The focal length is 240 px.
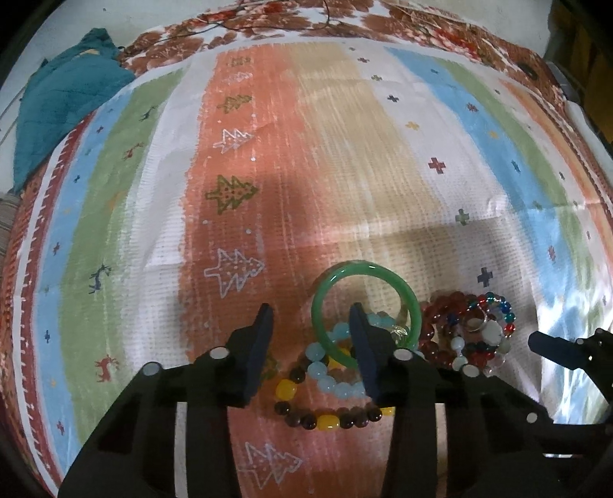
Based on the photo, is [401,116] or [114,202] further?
[401,116]

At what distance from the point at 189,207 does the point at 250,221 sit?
57mm

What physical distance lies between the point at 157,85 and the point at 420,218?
45.0cm

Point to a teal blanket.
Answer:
(64, 103)

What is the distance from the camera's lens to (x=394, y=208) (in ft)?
0.58

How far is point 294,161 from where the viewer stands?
0.19 metres

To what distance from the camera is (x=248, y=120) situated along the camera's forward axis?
0.21m

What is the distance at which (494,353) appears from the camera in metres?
0.13

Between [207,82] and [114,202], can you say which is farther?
[207,82]

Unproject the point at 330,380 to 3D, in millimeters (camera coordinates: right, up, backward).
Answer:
(12, -76, -125)

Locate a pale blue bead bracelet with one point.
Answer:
[322,354]

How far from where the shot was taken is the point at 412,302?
0.490 feet

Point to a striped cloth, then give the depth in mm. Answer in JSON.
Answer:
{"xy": [345, 153], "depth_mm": 196}

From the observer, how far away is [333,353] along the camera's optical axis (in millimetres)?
129

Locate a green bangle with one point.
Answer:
(383, 270)

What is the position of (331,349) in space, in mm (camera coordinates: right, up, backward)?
(12, -57, -130)

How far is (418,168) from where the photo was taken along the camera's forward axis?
19.1 centimetres

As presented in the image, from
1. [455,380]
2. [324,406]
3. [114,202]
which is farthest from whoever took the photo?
[114,202]

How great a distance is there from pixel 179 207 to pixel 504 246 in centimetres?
28.8

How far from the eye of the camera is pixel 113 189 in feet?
0.61

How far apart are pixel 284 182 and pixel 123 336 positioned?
183mm
